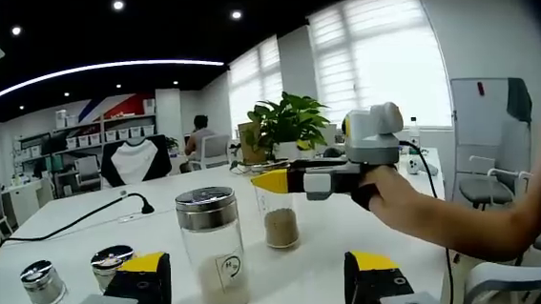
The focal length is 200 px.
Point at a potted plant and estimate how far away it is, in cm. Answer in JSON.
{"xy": [289, 125], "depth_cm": 84.8}
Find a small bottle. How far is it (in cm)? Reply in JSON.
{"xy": [415, 132], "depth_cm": 74.7}
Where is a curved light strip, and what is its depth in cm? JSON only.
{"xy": [148, 61], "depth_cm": 282.0}
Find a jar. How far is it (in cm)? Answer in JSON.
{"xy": [207, 211], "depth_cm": 14.9}
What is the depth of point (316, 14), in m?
2.14
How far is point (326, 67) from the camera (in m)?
2.27
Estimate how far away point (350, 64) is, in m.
2.01
